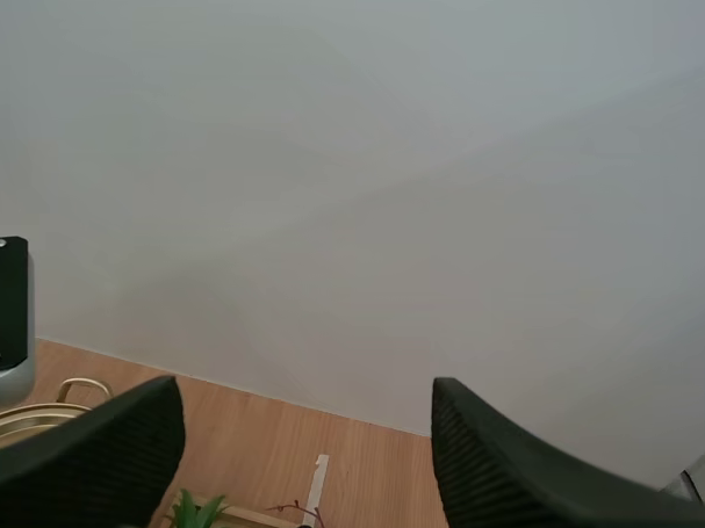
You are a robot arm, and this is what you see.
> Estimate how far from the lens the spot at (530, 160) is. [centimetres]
About 35 cm from the camera.
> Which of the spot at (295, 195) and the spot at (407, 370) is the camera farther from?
The spot at (407, 370), I'd say.
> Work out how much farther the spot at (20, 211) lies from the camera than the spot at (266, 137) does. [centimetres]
About 9 cm.
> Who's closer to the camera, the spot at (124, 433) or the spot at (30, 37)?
The closer one is the spot at (124, 433).
